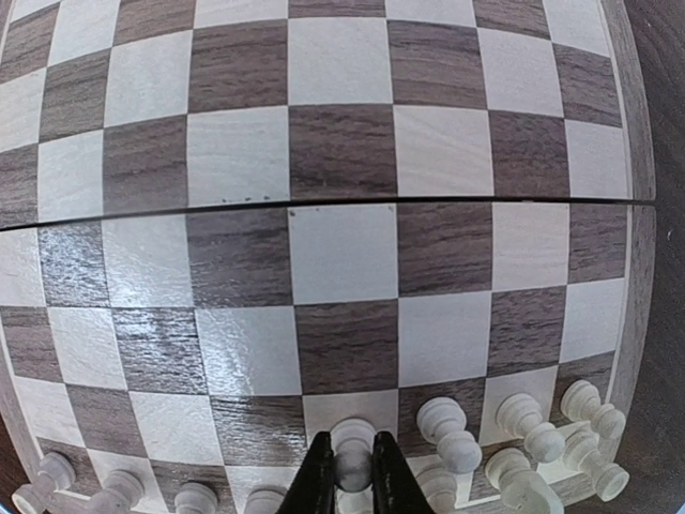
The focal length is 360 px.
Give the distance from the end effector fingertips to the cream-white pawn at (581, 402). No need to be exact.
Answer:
0.09 meters.
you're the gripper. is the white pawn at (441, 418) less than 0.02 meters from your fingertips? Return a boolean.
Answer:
False
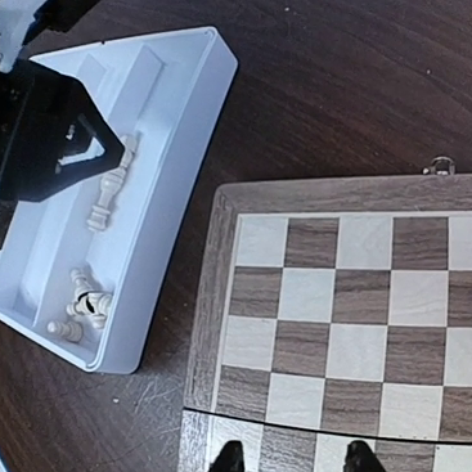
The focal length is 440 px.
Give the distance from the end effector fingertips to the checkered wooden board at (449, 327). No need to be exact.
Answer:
0.14 meters.
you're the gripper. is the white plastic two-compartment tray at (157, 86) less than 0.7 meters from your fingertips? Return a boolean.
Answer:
True
